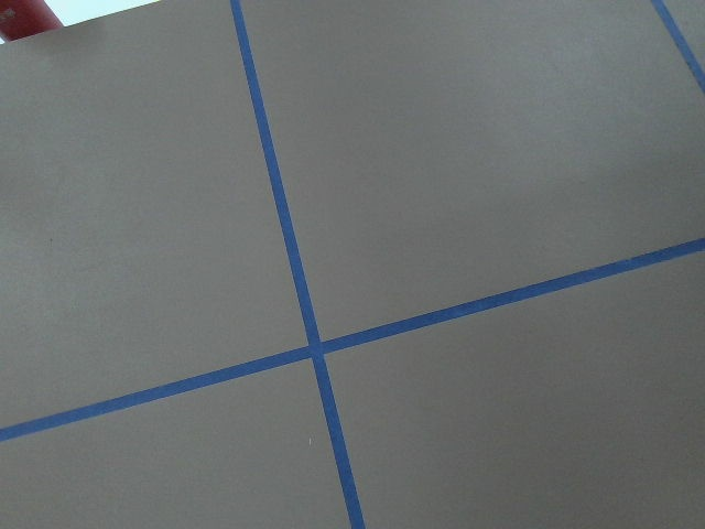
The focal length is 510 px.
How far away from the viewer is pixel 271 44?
1.678 feet

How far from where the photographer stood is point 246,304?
432 millimetres

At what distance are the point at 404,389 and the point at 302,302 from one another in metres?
0.110

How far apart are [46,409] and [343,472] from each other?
0.813 feet

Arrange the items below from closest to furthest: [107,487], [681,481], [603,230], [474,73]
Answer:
1. [681,481]
2. [107,487]
3. [603,230]
4. [474,73]

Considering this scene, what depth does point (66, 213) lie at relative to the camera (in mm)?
470

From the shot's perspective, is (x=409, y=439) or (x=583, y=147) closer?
(x=409, y=439)

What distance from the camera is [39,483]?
1.315ft

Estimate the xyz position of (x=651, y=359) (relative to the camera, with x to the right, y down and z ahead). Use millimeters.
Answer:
(231, 71, 396)

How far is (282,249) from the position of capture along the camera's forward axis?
44.5 centimetres

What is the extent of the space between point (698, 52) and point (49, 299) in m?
0.632

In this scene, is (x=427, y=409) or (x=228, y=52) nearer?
(x=427, y=409)

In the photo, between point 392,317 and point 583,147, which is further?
point 583,147

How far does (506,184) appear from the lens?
44.9cm

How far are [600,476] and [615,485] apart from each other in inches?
0.44

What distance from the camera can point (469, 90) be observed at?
0.480 metres

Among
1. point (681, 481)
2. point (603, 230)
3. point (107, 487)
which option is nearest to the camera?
point (681, 481)

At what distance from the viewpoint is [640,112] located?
46.1 centimetres

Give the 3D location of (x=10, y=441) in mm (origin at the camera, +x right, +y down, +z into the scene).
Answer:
(-277, 141, 412)

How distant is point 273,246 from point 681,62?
1.356 ft

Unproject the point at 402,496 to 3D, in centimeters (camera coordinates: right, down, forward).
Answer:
(3.7, 17.0, 38.0)

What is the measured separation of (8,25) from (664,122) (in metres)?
0.675

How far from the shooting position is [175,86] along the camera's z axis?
0.504 metres
